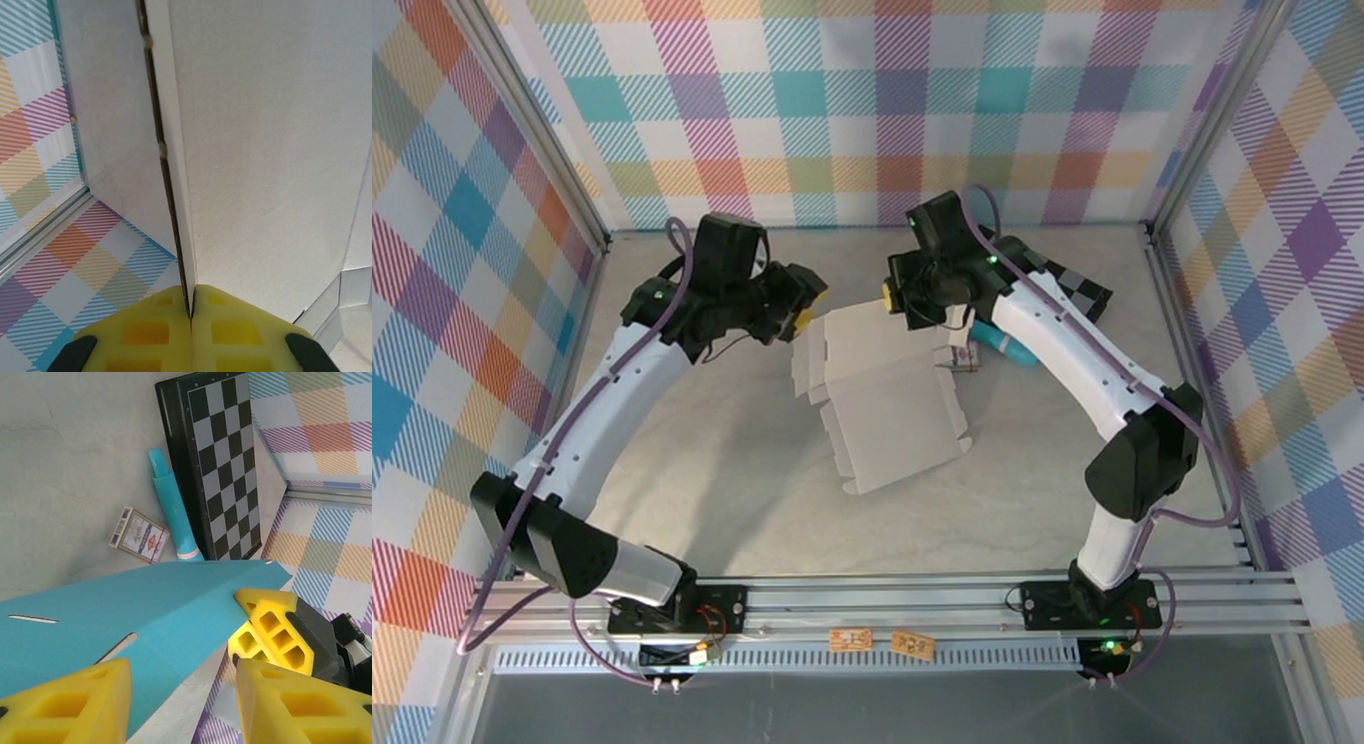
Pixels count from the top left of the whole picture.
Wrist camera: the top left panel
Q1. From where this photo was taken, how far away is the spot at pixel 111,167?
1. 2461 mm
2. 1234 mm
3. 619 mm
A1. 3.

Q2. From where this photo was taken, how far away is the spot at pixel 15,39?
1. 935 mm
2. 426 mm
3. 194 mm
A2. 2.

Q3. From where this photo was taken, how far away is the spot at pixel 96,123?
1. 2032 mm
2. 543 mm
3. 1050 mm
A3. 2.

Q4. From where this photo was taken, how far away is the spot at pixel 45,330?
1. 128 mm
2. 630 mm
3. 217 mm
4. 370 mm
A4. 2.

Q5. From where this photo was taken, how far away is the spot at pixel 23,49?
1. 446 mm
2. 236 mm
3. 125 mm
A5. 1.

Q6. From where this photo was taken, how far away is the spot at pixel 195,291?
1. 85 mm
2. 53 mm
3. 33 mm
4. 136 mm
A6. 1.

